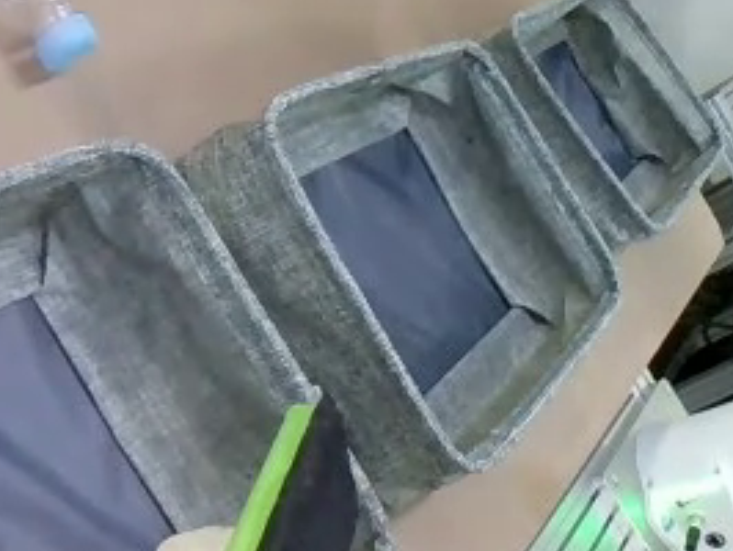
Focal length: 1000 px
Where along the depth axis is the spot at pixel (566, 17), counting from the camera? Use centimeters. 98.4
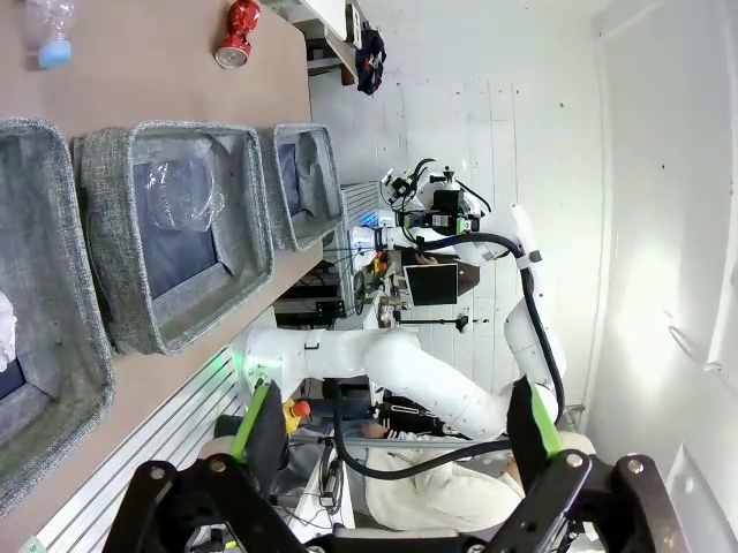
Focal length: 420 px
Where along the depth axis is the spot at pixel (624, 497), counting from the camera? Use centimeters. 8.0
